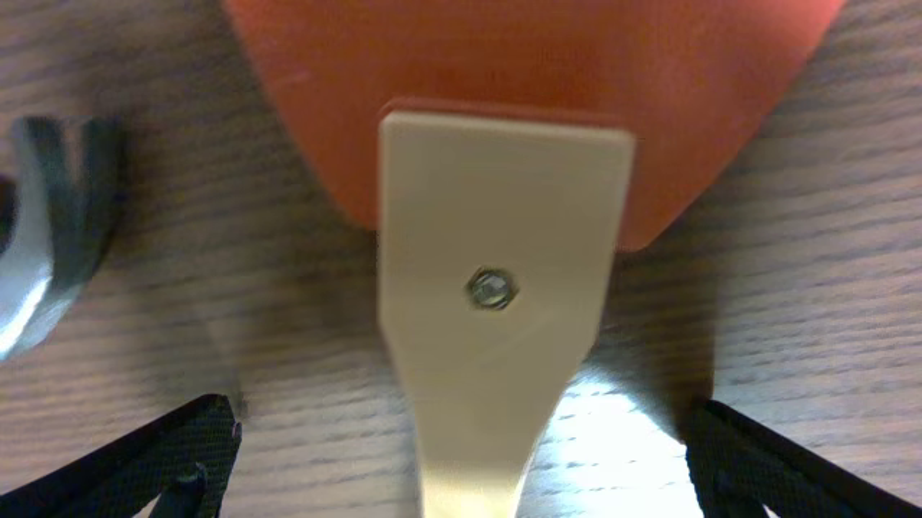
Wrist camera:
(1) Estimate how far the orange scraper sits to the left or right of the gripper tips. In mm, please. Tell me briefly.
Solution: Something like 3 mm right.
(2) how far up or down should you move the gripper, in its own frame, to line up on the orange scraper? In mm, please. Tell me briefly.
Solution: Estimate: 62 mm up.
